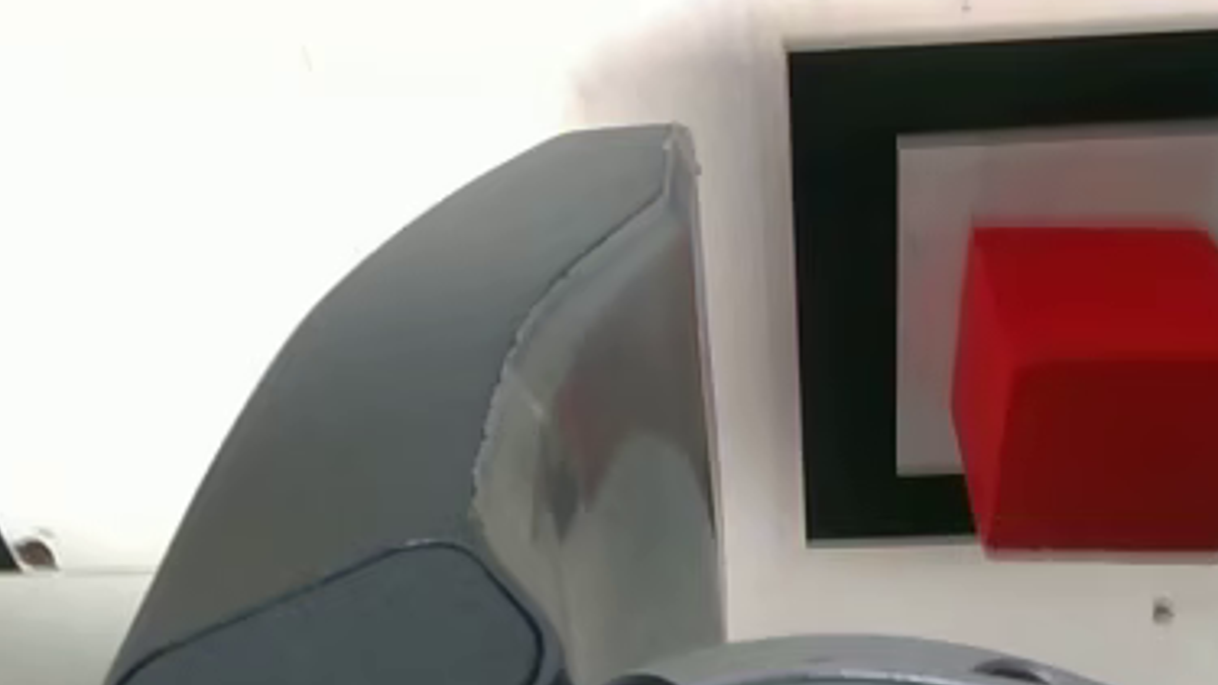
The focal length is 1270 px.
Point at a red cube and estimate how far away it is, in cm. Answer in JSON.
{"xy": [1118, 358], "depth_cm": 18.6}
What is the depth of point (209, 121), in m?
0.21
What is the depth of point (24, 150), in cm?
22.0
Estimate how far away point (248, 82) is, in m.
0.21
